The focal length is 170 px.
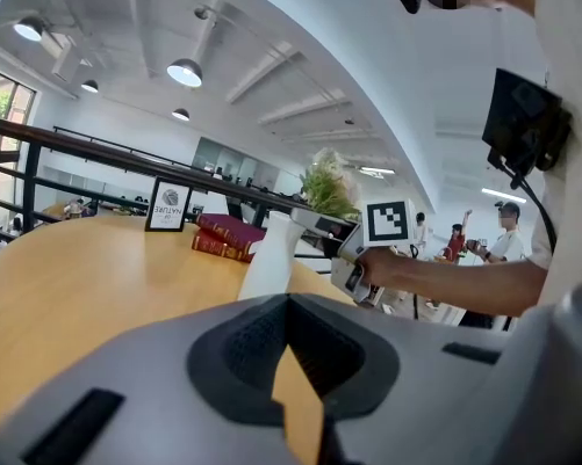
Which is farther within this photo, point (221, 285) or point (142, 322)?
point (221, 285)

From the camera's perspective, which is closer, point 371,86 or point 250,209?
point 371,86

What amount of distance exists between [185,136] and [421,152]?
6.05 m

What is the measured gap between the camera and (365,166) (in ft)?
16.75

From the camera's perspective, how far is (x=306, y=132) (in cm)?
511.9

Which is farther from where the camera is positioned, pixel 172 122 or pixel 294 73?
pixel 172 122

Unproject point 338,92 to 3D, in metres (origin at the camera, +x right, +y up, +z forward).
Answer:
(1.021, 2.880, 2.886)

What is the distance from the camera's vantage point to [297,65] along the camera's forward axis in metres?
2.42

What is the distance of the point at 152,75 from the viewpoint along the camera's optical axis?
296.4 cm

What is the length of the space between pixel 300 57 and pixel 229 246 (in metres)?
3.58

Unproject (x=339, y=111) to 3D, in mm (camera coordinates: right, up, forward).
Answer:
(1175, 2804, 3455)

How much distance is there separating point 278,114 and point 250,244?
5.25m

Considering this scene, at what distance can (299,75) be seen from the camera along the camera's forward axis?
278.5 cm

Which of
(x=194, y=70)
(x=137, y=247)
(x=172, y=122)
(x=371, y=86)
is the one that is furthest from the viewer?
(x=172, y=122)

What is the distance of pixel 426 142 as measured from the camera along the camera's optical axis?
2.45 meters

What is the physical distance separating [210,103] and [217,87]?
0.66 m

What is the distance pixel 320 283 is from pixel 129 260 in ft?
2.00

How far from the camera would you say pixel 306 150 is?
5.88 metres

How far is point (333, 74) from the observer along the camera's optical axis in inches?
41.86

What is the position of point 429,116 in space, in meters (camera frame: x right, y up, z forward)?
(2.528, 2.006, 2.265)

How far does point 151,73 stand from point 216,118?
2.48 meters

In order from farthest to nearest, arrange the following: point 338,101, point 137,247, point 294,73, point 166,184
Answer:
point 338,101 → point 294,73 → point 166,184 → point 137,247

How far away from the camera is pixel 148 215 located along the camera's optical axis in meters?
0.49
